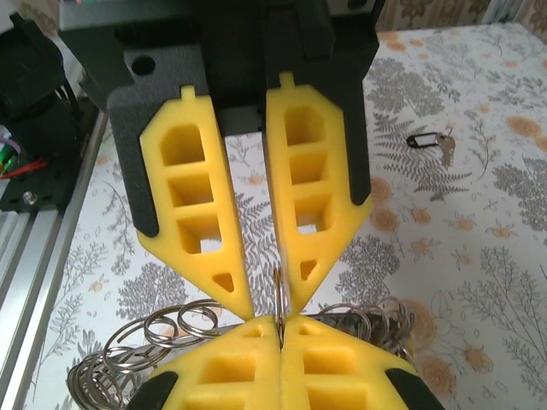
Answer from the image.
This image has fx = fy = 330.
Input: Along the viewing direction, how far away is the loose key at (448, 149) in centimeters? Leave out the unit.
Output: 40.8
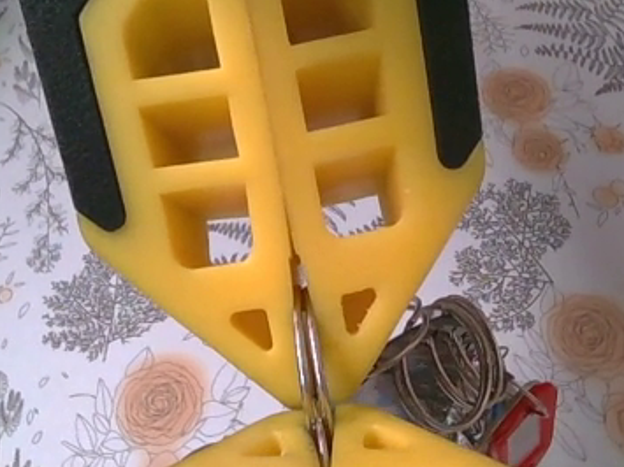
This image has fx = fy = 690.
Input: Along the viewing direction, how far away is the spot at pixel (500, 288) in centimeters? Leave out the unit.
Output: 32.7
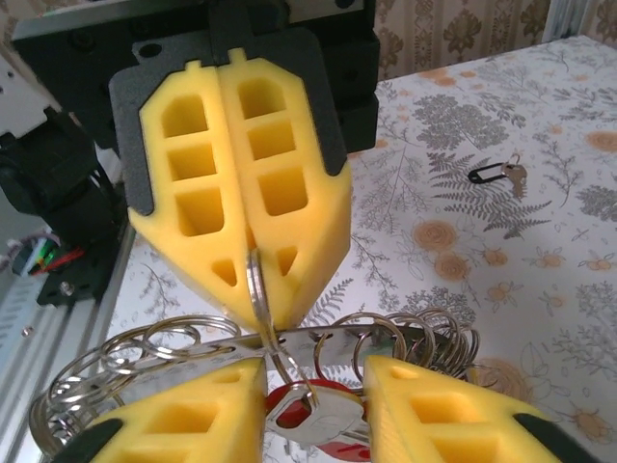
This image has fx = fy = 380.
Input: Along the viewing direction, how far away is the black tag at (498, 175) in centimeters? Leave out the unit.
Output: 40.5
